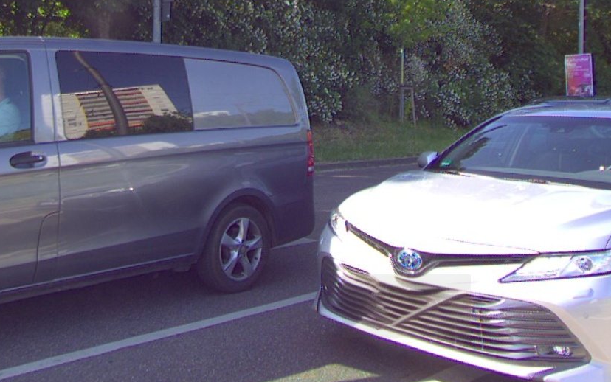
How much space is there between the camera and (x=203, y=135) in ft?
17.4

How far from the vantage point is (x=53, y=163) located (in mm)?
4347

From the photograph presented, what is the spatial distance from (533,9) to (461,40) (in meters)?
8.01

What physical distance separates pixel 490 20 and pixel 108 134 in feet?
92.7

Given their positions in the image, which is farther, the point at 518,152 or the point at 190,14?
the point at 190,14

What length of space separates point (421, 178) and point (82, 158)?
7.15ft

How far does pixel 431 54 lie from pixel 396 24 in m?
5.36

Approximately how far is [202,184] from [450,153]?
179 cm

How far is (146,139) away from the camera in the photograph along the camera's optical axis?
16.2ft

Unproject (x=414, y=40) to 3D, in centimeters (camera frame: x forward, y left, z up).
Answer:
(2313, -330, 445)

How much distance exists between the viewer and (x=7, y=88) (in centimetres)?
455

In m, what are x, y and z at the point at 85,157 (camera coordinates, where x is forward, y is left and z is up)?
(4.53, 1.39, 0.19)

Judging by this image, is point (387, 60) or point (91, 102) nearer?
point (91, 102)

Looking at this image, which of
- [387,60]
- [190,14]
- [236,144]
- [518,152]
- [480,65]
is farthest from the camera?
[480,65]

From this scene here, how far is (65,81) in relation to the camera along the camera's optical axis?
454 cm

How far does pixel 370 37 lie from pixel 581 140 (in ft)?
62.5

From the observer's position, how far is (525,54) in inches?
1239

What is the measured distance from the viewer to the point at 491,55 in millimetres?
33730

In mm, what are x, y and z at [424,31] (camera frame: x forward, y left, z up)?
(22599, -3525, 4619)

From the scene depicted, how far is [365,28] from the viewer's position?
25.5 meters

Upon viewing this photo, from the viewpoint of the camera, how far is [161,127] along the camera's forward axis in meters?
5.04

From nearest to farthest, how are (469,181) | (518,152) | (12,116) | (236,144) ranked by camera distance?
(12,116) < (469,181) < (236,144) < (518,152)

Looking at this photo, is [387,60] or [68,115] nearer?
[68,115]
